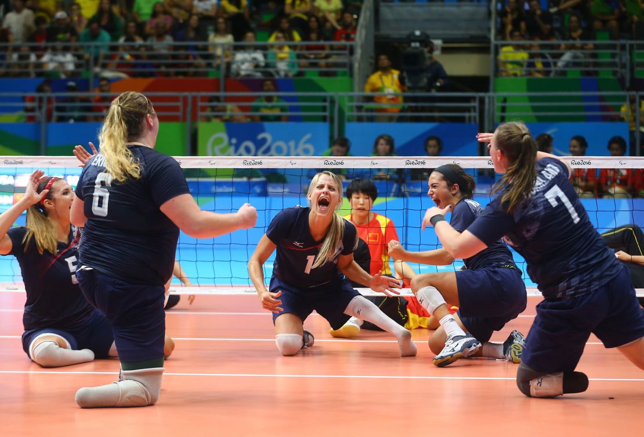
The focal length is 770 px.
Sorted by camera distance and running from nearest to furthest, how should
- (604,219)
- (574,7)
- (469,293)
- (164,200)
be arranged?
(164,200)
(469,293)
(604,219)
(574,7)

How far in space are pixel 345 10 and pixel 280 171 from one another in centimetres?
486

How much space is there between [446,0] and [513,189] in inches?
550

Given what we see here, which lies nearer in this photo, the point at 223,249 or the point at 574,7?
the point at 223,249

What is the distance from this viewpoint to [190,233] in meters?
3.66

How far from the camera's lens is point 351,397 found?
4.25 meters

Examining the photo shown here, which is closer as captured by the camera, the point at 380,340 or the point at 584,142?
the point at 380,340

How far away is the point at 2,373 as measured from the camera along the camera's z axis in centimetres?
487

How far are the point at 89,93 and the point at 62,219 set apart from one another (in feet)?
28.2

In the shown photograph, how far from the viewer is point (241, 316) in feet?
25.0

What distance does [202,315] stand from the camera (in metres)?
7.57

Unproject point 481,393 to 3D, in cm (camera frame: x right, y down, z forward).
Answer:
(90, 99, 437)

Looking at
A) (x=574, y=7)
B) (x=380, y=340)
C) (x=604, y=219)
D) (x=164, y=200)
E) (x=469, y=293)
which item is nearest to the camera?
(x=164, y=200)

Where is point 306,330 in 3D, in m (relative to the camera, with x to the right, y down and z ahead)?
(-0.13, 0.91, 6.27)

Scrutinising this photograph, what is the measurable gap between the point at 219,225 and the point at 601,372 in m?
2.86

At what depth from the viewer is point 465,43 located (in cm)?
1638

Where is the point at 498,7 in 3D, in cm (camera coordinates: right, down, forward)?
(354, -422, 1548)

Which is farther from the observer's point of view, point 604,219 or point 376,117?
point 376,117

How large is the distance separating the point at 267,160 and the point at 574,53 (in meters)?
9.33

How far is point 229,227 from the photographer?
3.67m

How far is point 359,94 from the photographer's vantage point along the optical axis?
1273 centimetres

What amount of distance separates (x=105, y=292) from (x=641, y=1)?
563 inches

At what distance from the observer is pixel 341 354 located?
5664 millimetres
